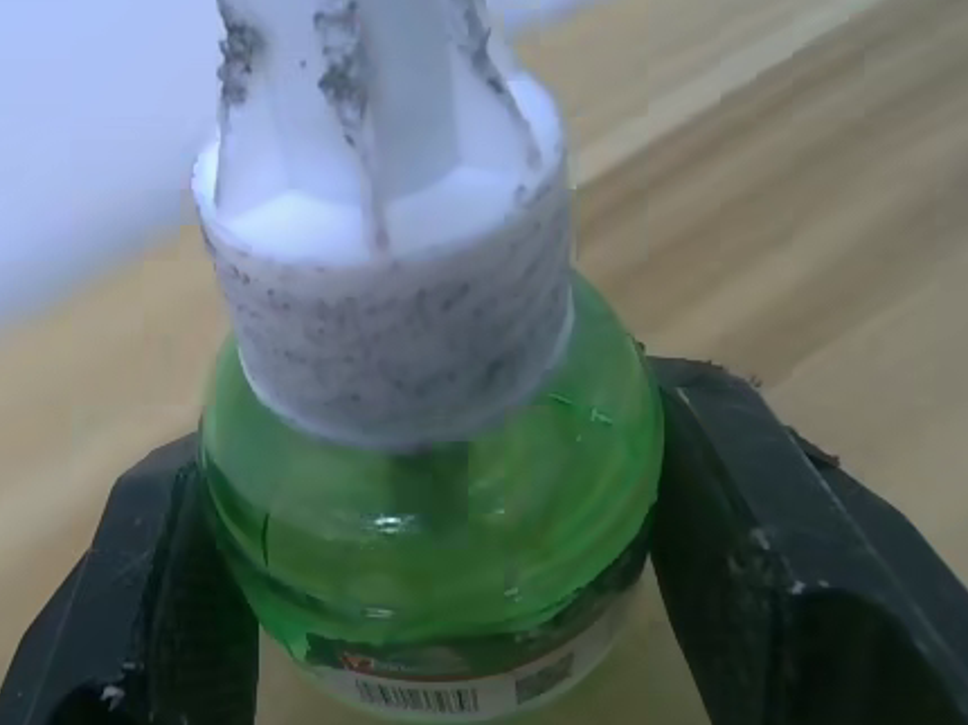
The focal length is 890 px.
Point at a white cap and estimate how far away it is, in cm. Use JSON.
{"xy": [383, 194], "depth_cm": 5.7}
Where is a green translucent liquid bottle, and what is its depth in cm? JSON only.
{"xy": [446, 584], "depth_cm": 6.9}
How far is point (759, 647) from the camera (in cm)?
6.5
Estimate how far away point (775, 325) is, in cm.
13.4
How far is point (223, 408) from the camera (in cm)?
7.6
